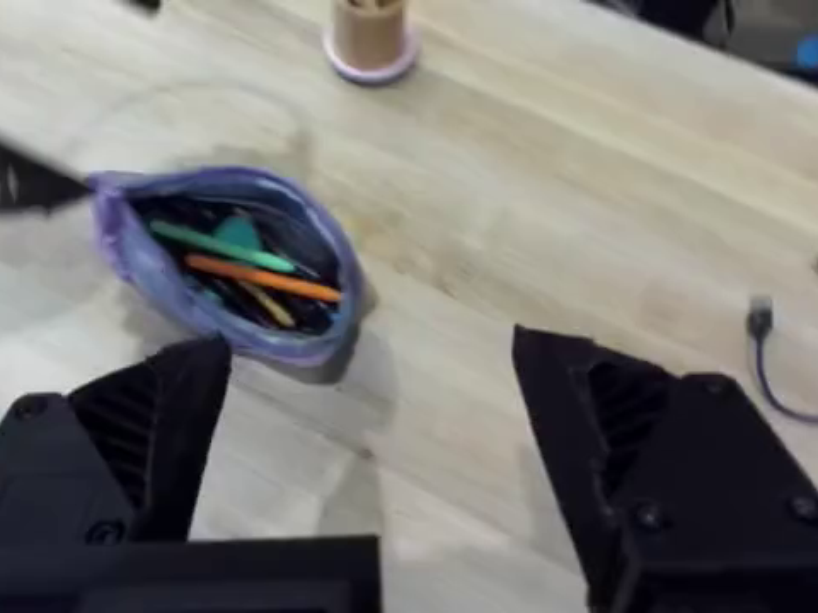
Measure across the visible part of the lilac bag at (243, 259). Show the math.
Actual size: about 17.8 cm
Opposite edges: (95, 220), (362, 291)
Apparent size = sqrt((362 - 95)^2 + (291 - 220)^2) = 276 px
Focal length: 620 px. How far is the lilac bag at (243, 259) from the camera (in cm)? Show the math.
Depth = focal length * actual size / apparent size = 620 * 17.8 / 276 = 40.0 cm
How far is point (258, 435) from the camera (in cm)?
44.7
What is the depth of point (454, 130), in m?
0.527
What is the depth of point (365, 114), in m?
0.532
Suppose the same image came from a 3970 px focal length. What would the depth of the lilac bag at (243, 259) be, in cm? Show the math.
Depth = focal length * actual size / apparent size = 3970 * 17.8 / 276 = 256.0 cm
